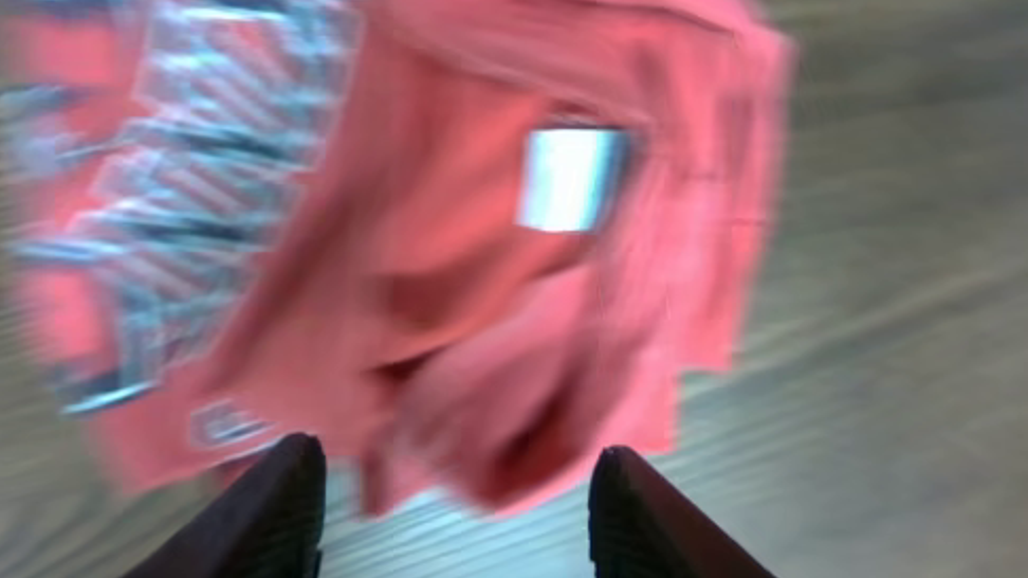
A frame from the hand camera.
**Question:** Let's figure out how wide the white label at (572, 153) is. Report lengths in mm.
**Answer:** 25

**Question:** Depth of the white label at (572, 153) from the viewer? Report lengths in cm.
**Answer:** 19.6

